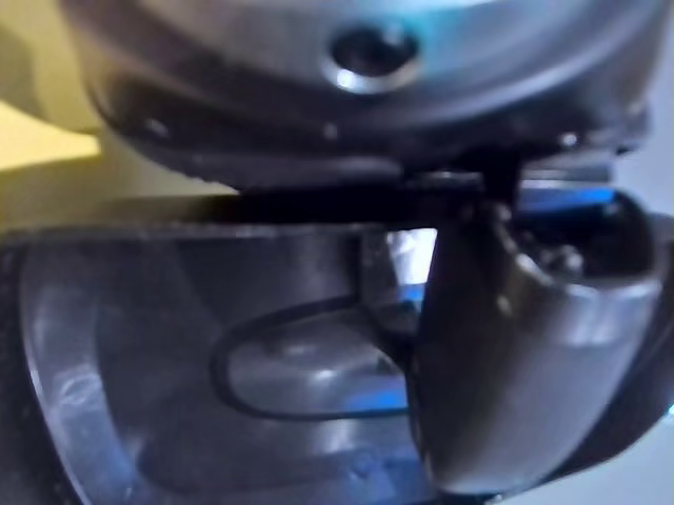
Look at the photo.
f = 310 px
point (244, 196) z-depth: 6.4 centimetres
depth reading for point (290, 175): 5.4 centimetres
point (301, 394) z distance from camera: 12.3 centimetres
